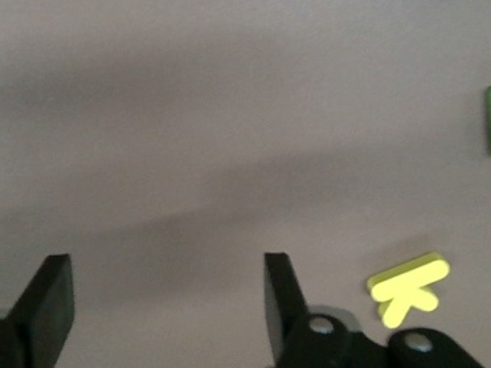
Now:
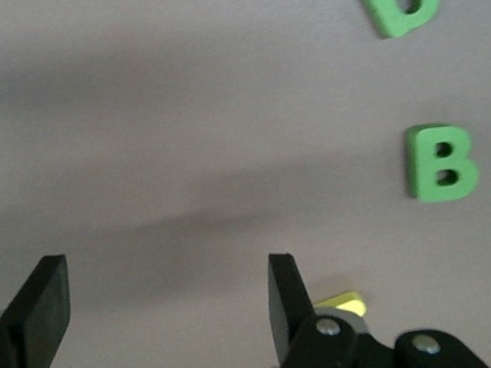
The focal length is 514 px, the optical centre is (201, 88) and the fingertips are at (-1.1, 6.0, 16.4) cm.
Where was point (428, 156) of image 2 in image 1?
out of view
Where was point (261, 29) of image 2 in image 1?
out of view
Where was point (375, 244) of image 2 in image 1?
[456, 204]
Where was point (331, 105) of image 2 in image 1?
[411, 65]
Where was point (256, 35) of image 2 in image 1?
out of view
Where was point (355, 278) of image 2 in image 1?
[436, 239]
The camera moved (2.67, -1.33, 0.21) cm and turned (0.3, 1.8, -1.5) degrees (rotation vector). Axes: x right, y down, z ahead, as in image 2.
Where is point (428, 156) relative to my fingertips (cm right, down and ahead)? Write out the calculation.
Same point in image 1: out of view, so can't triangulate
Estimated depth ≈ 20.5 cm
Right of the camera = (x - centre x) * depth / focal length = (428 - 201) * 20.5 / 514 = 9.1 cm
Down from the camera = (y - centre y) * depth / focal length = (156 - 88) * 20.5 / 514 = 2.7 cm
Offset = (right, down, depth) - fingertips = (9.1, 2.7, 20.5) - (-1.1, 6.0, 16.4) = (10.2, -3.3, 4.1) cm
Between the fingers? no
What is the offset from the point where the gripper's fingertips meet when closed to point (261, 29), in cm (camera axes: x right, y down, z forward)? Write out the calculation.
Same point in image 1: out of view, so can't triangulate
Estimated depth ≈ 20.5 cm
Right of the camera = (x - centre x) * depth / focal length = (261 - 201) * 20.5 / 514 = 2.4 cm
Down from the camera = (y - centre y) * depth / focal length = (29 - 88) * 20.5 / 514 = -2.4 cm
Offset = (right, down, depth) - fingertips = (2.4, -2.4, 20.5) - (-1.1, 6.0, 16.4) = (3.5, -8.4, 4.1) cm
Between the fingers? no
